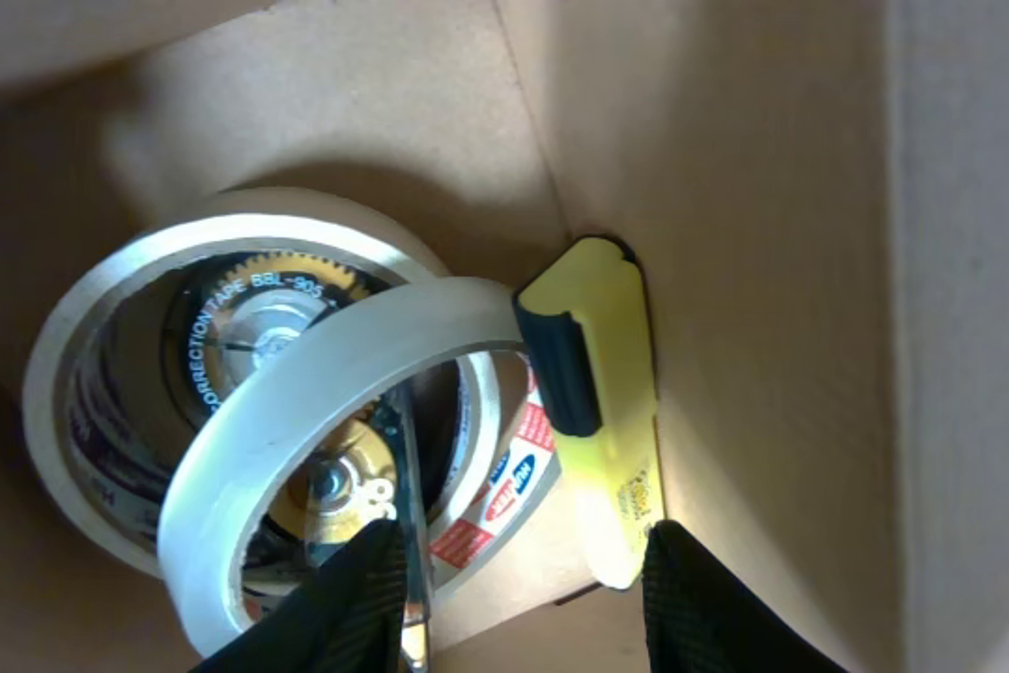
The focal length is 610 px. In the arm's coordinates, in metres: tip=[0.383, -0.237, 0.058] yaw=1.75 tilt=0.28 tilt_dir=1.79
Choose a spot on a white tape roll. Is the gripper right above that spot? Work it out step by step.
White tape roll: at (447, 315)
Where the gripper would land: (460, 403)
Offset right in the image ≈ -0.005 m
Offset up in the image ≈ 0.030 m
Image right, in the arm's axes = (cos(yaw), sin(yaw)) = (cos(1.75), sin(1.75)) = (-0.178, 0.984)
Image up, in the arm's axes = (-sin(yaw), cos(yaw)) = (-0.984, -0.178)
Move = offset right · image right + offset up · image up = -0.005 · (-0.178, 0.984) + 0.030 · (-0.984, -0.178) = (-0.029, -0.010) m
Goal = tip + move = (0.383, -0.237) + (-0.029, -0.010) = (0.354, -0.247) m
Length of the move = √((-0.029)² + (-0.010)²) = 0.031 m
Lined up (within 0.02 m)? 0.031 ≥ 0.02, so no
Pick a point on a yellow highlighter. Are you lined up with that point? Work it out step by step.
Yellow highlighter: at (580, 305)
Where the gripper would land: (460, 403)
Offset right in the image ≈ 0.017 m
Offset up in the image ≈ 0.031 m
Image right, in the arm's axes = (cos(yaw), sin(yaw)) = (cos(1.75), sin(1.75)) = (-0.178, 0.984)
Image up, in the arm's axes = (-sin(yaw), cos(yaw)) = (-0.984, -0.178)
Move = offset right · image right + offset up · image up = 0.017 · (-0.178, 0.984) + 0.031 · (-0.984, -0.178) = (-0.034, 0.011) m
Goal = tip + move = (0.383, -0.237) + (-0.034, 0.011) = (0.349, -0.226) m
Length of the move = √((-0.034)² + 0.011²) = 0.036 m
Lined up (within 0.02 m)? 0.036 ≥ 0.02, so no
